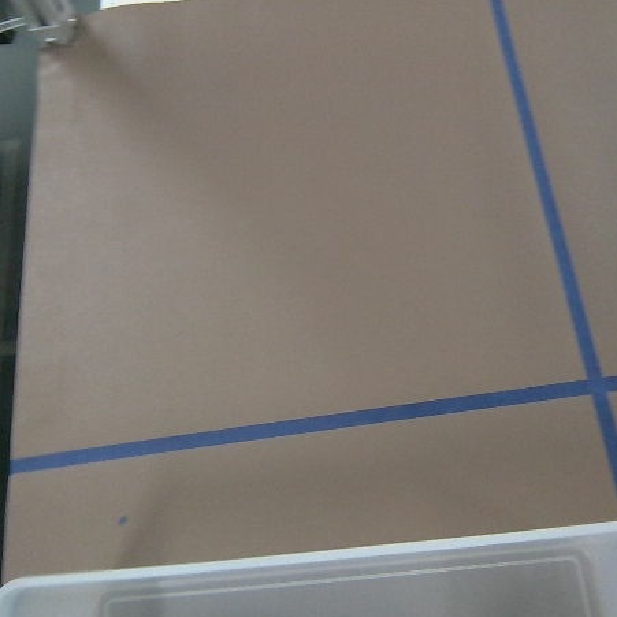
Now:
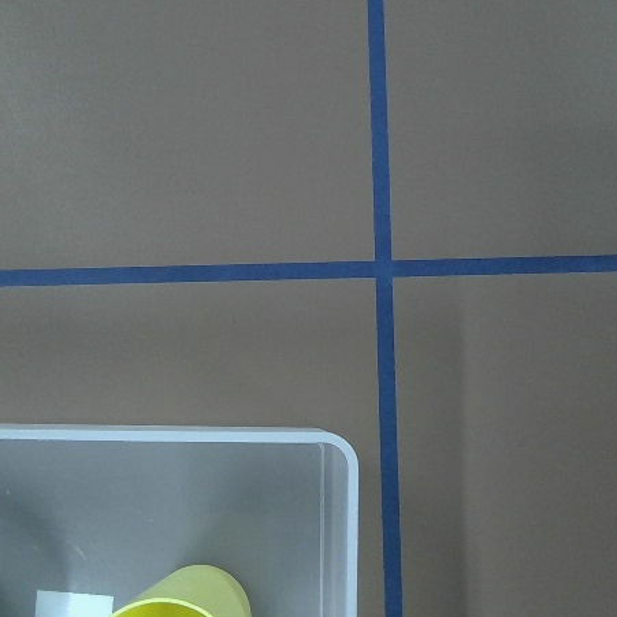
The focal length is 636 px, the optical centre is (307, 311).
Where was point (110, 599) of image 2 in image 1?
out of view
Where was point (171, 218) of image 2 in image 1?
[394, 363]
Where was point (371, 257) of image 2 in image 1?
[583, 377]
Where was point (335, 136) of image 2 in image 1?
[526, 278]
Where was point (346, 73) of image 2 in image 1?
[524, 227]
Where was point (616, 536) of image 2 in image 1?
out of view
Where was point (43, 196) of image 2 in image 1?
[278, 357]
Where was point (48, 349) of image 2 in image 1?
[299, 493]
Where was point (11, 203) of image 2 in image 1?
[251, 366]
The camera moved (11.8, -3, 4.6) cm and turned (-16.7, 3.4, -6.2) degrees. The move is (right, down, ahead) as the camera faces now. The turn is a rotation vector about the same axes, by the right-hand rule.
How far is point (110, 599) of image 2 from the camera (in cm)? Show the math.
Same point in image 1: out of view, so can't triangulate
Depth ≈ 36.4 cm
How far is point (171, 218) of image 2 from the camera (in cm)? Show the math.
Same point in image 1: (394, 363)
Lens distortion: small
Corrected for the turn = (394, 363) rotated by (16.7, -3.4, 6.2) degrees = (361, 183)
Shift in x = 361 - 171 = 190 px
Pixels from centre = 361 - 307 = 54 px
Depth = (focal length * move right - pixels from centre * move ahead) / shift = (636 * 11.8 - 54 * 4.6) / 190 = (7504.8 - 248.4) / 190 = 7256.4 / 190 = 38.2 cm
